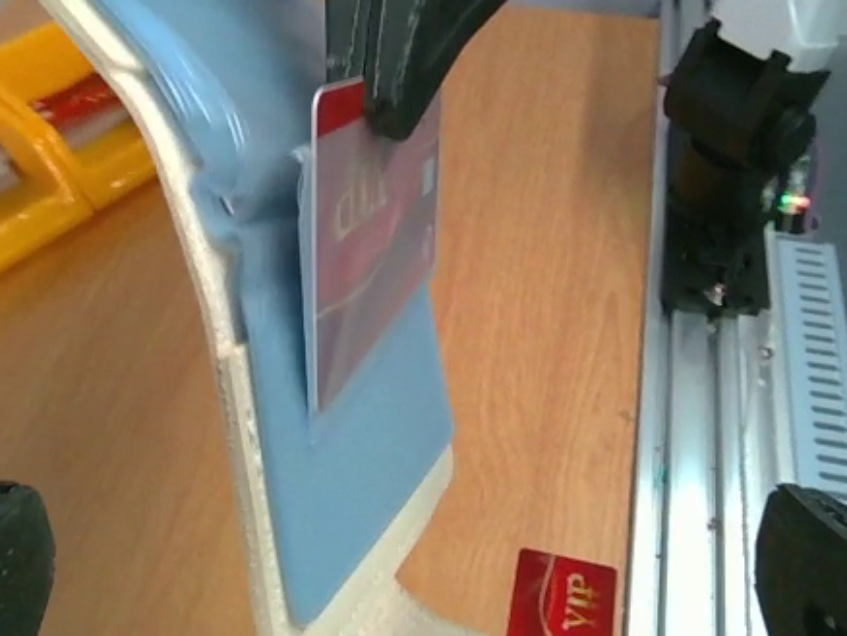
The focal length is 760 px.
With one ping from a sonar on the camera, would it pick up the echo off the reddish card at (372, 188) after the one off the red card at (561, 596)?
No
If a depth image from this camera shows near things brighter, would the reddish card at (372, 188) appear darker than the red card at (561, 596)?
No
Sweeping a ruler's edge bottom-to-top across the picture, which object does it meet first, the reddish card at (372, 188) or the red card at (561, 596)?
The red card
